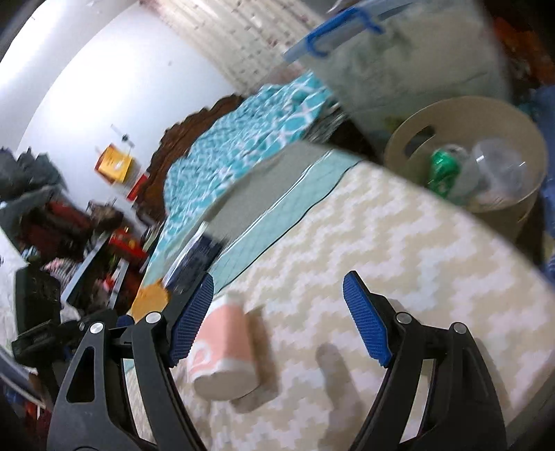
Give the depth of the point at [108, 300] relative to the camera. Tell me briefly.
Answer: I'd estimate 1236 mm.
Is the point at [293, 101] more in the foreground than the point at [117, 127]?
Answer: Yes
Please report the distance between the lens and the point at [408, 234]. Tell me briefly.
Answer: Close to 136 mm.
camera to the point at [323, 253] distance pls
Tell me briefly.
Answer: Close to 191 mm.
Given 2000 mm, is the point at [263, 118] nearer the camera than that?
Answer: Yes
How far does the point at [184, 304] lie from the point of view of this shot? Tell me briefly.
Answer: Roughly 79 mm.
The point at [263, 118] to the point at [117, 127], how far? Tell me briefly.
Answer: approx 1924 mm
